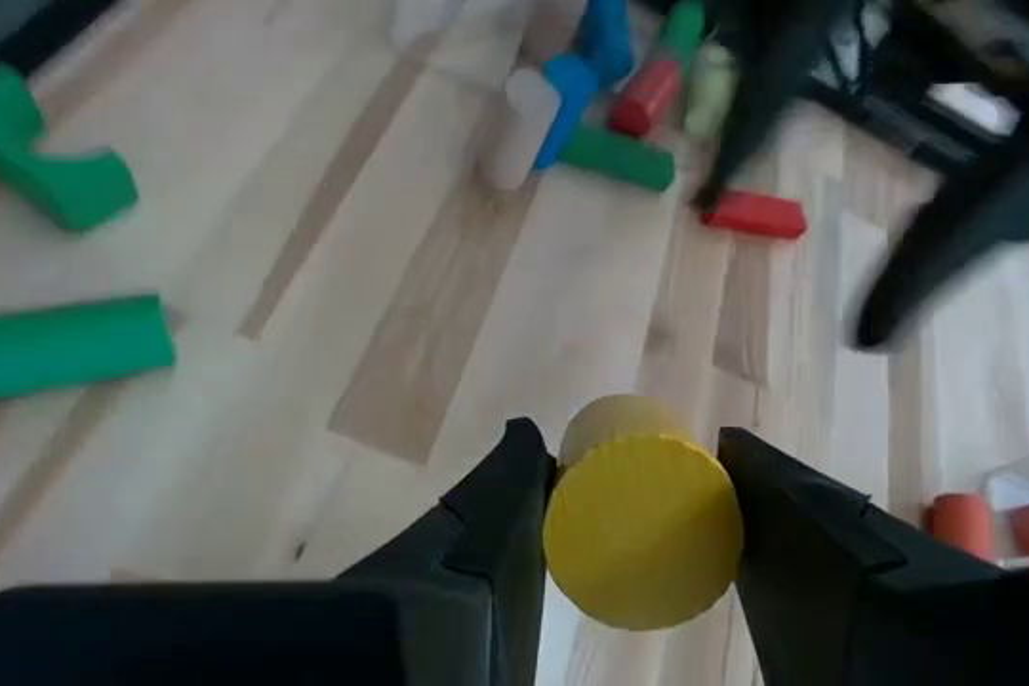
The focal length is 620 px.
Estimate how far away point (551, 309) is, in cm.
33.6
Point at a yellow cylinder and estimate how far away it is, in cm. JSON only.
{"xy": [641, 526], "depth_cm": 9.3}
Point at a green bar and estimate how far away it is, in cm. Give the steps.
Pixel: (82, 343)
Endpoints: (59, 308), (69, 385)
Span in pixels = √((69 − 59)² + (385 − 308)²) = 78 px
True span ≈ 2.9 cm
Depth = focal length × true span ÷ span in pixels = 620 × 2.9 ÷ 78 = 23.1 cm
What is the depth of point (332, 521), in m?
0.253
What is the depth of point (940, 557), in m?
0.062
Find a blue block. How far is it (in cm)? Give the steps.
Pixel: (570, 75)
Endpoints: (564, 146), (572, 53)
Span in pixels = √((572 − 564)² + (146 − 53)²) = 93 px
True span ≈ 4.9 cm
Depth = focal length × true span ÷ span in pixels = 620 × 4.9 ÷ 93 = 32.7 cm
